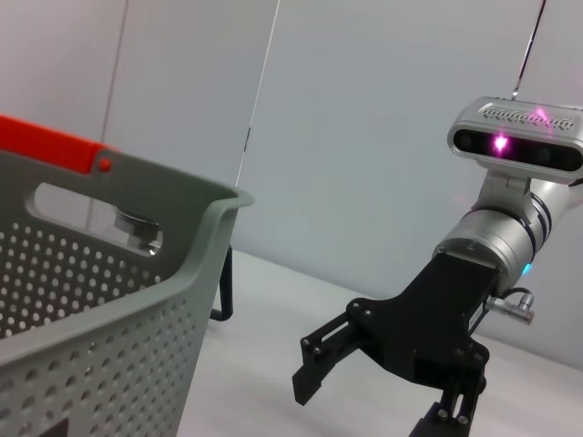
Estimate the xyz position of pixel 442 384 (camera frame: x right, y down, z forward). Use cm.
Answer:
(9.9, 10.3, 35.2)

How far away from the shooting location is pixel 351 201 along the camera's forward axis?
2.860 ft

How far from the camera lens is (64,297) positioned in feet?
1.298

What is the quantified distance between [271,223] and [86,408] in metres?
0.709

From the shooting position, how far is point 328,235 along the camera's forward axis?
34.98 inches

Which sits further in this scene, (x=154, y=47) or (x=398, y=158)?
(x=398, y=158)

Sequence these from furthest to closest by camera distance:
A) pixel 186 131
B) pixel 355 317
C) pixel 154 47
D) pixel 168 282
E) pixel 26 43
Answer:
pixel 186 131, pixel 154 47, pixel 26 43, pixel 355 317, pixel 168 282

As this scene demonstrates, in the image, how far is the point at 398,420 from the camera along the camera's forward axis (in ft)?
1.635

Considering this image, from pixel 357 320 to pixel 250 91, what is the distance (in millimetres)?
584

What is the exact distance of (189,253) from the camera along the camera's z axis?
268 millimetres

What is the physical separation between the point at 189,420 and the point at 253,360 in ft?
0.427

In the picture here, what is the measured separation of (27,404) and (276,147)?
0.750 metres

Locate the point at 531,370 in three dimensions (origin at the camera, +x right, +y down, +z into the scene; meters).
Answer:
(0.311, 0.189, 0.709)

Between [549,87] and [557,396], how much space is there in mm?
406

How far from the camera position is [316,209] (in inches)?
35.15

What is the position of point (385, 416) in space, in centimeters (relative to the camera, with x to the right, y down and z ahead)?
(8.9, 17.4, 49.8)

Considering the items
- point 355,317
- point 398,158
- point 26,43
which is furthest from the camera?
point 398,158

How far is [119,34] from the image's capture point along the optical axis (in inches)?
22.31

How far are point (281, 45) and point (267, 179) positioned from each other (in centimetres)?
21.6

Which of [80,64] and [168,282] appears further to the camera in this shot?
[80,64]

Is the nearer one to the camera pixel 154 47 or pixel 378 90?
pixel 154 47

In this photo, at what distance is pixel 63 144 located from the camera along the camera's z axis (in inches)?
15.22

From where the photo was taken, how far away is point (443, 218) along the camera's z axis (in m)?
0.824
